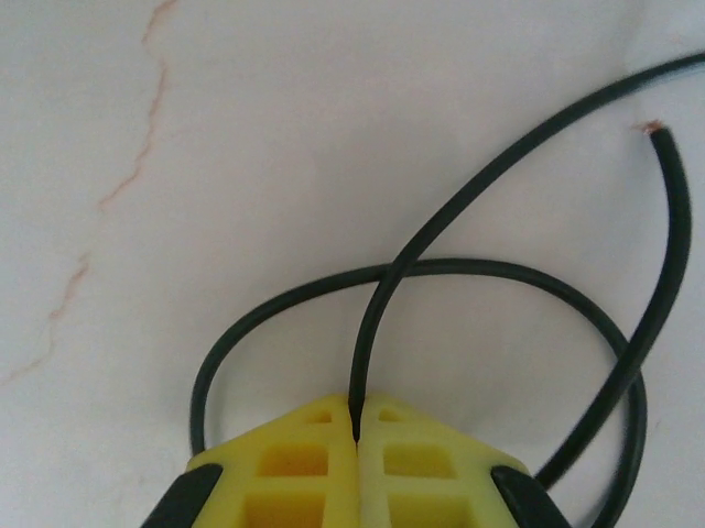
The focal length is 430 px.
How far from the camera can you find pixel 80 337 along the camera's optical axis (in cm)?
9.7

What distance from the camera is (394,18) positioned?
0.264ft

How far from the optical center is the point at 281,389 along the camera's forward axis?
96mm

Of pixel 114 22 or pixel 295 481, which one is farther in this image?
pixel 114 22

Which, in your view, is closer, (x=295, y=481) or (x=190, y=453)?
(x=295, y=481)

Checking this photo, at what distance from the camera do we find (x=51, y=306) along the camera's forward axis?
9.6cm

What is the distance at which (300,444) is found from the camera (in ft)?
0.236

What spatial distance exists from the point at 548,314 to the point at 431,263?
0.087 ft

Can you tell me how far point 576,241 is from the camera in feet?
0.281

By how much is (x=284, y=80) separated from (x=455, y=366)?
68 mm

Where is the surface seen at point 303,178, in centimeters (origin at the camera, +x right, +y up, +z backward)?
(-0.9, 1.7, -8.7)

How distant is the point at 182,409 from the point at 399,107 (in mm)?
81

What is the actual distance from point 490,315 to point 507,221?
20 mm

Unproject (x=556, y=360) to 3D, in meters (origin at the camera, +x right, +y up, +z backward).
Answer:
(0.043, -0.020, -0.090)

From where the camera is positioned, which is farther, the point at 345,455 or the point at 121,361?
the point at 121,361

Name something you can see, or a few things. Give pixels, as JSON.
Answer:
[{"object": "black cable", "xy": [388, 272]}, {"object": "thin black wire", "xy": [496, 165]}]

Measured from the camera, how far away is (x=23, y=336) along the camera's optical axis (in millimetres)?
98

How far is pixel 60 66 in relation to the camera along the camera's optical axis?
0.086 m
